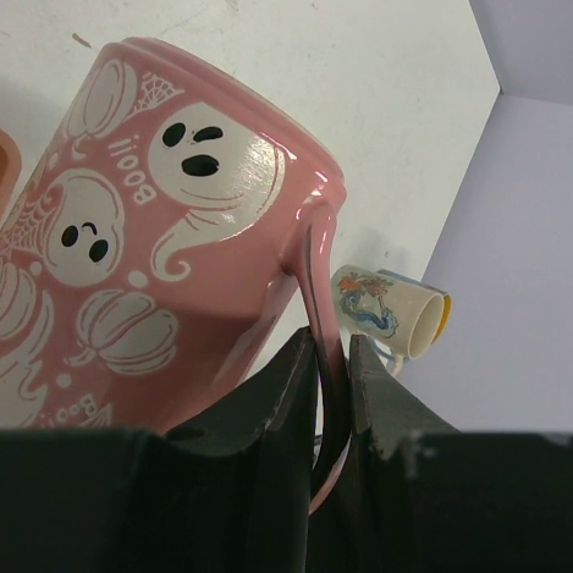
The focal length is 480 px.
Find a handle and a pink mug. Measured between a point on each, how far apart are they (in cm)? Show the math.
Handle: pixel (309, 264), depth ≈ 13.2 cm
Pink mug: pixel (160, 233), depth ≈ 12.0 cm
Offset across the image ≈ 3.7 cm
Depth offset = 13.2 - 12.0 = 1.2 cm
Distance = sqrt(offset across the image^2 + depth offset^2) = sqrt(3.7^2 + 1.2^2) = 3.9 cm
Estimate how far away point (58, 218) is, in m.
0.121
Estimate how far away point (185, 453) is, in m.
0.042
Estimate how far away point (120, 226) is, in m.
0.119
